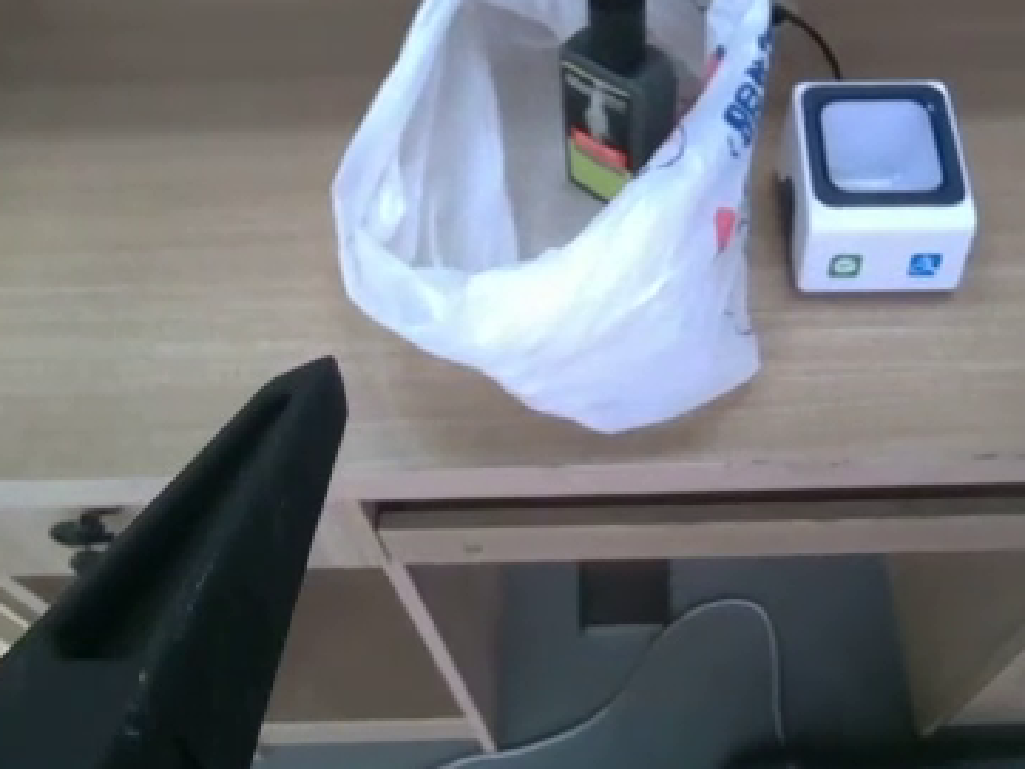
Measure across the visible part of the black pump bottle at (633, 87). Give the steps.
Actual span: about 6.8 cm
Edge pixels: (560, 87), (677, 87)
Apparent span = 677 - 560 = 117 px
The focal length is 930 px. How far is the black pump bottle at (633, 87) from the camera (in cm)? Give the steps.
Depth = focal length * actual span / apparent span = 930 * 6.8 / 117 = 54.1 cm
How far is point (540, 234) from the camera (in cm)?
56.4
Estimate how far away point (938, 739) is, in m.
1.119
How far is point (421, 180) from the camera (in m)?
0.544
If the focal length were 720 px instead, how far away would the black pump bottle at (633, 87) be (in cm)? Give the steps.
Depth = focal length * actual span / apparent span = 720 * 6.8 / 117 = 41.8 cm
